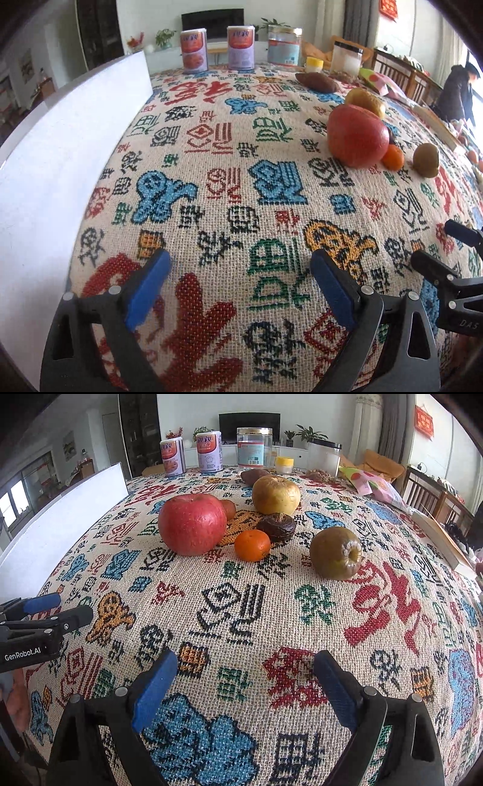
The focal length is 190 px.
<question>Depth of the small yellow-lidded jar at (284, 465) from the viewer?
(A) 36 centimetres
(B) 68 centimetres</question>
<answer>A</answer>
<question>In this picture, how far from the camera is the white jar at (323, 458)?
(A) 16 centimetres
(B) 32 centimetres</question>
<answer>B</answer>
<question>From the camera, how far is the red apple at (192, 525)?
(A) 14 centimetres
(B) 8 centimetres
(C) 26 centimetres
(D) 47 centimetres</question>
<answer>A</answer>
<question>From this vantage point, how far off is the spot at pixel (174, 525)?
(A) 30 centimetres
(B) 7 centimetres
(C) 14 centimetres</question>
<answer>C</answer>
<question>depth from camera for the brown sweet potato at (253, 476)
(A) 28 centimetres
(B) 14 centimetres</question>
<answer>A</answer>
